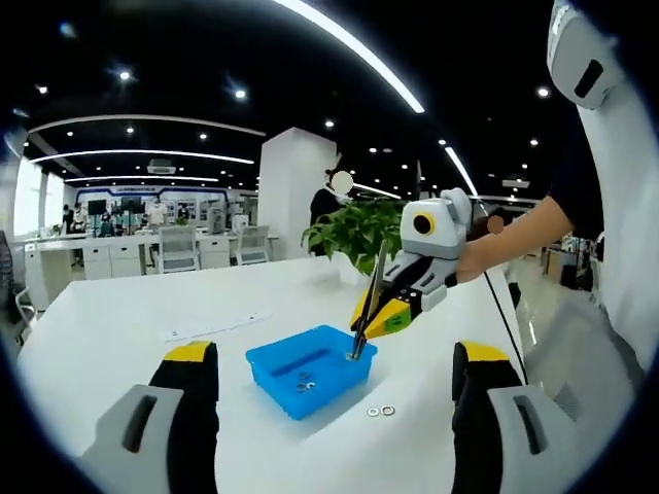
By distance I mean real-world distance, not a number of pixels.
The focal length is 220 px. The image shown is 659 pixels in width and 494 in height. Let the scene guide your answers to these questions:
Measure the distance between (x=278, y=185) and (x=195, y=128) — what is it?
2.173 m

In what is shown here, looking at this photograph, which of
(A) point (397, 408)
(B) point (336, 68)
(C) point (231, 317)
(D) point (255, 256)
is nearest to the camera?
(A) point (397, 408)

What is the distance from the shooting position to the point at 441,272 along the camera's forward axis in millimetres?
216

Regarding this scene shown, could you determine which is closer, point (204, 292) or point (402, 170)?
point (204, 292)

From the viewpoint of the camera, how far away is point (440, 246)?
22.4 cm

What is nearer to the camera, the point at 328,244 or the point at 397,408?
the point at 397,408

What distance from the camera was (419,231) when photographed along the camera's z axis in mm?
235

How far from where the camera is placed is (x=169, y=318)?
0.401 meters

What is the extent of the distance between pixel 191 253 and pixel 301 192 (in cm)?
196.5

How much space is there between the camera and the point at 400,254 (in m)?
0.274

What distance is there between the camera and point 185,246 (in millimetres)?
2027

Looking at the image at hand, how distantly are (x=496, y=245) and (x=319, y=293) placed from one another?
0.572m

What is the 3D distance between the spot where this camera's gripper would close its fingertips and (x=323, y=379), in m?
0.227

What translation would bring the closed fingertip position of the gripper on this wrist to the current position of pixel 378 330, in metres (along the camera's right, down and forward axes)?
(0.037, 0.016, 0.068)

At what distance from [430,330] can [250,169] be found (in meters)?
5.934

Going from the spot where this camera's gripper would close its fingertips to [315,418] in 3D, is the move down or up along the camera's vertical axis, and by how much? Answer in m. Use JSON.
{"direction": "down", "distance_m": 0.156}

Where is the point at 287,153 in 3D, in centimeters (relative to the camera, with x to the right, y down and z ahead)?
(-75.5, -154.7, 328.4)

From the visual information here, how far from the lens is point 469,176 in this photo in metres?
4.520

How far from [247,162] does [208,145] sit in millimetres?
1153

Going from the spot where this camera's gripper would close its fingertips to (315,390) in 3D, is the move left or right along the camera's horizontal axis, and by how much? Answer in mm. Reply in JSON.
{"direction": "left", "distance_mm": 25}

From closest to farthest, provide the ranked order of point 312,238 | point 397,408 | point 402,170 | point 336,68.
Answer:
point 397,408 < point 312,238 < point 336,68 < point 402,170

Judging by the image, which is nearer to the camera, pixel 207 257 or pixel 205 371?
pixel 205 371

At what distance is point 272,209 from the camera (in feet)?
11.623

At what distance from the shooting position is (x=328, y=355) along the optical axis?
360 millimetres

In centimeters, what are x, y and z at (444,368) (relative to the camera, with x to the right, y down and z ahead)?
(19.5, 21.4, 30.4)

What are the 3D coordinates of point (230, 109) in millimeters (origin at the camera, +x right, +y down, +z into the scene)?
(-1653, -2209, 2663)

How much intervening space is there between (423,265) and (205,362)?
0.251 metres
